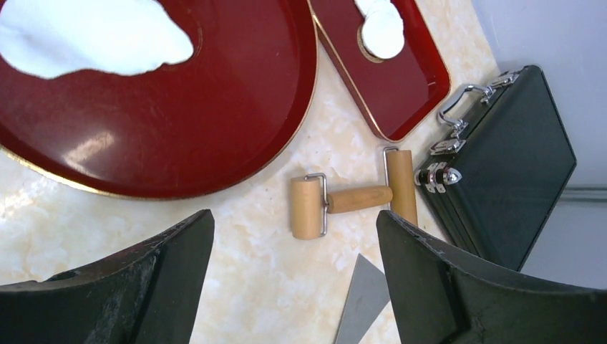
Prompt: What horizontal direction, left or right, takes the small wooden roller at (x=336, y=201) to the black case at (x=501, y=179) in this picture?
Response: Right

Prompt: Would the fingertips stop short of the small wooden roller at (x=336, y=201) with the gripper advancing 8 inches?
Response: No

